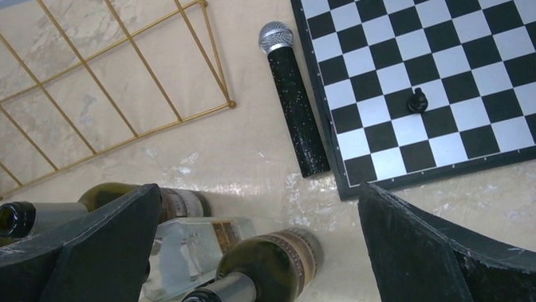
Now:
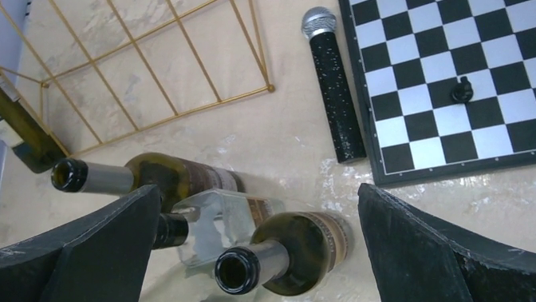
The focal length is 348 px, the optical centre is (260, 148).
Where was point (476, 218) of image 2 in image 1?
hidden
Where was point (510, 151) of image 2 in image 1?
[465, 158]
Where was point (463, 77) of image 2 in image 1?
[417, 88]
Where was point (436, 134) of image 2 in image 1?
[396, 144]
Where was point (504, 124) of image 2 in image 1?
[458, 131]
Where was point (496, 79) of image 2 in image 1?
[448, 88]
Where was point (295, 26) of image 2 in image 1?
[252, 41]
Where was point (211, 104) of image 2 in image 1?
[172, 123]
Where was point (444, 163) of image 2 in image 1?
[405, 172]
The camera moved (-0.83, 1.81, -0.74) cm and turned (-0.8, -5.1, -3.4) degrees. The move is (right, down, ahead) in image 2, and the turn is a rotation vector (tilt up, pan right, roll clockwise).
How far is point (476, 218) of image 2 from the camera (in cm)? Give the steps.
Match in image 1: hidden, so can't triangulate
Estimated depth ≈ 41.4 cm
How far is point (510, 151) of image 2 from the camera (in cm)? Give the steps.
Match in image 1: (465, 158)
Lens distortion: small
Corrected for the turn = (465, 158) rotated by (0.8, 5.1, 3.4) degrees = (508, 167)
Shift in y = 167 − 151 = 16 px
Pixels from centre = 167 − 148 = 19 px
Depth = (focal length × move down − pixels from centre × move ahead) ÷ shift = (348 × 1.81 − 19 × (-0.74)) ÷ 16 = (629.88 − (-14.06)) ÷ 16 = 643.94 ÷ 16 = 40.2 cm
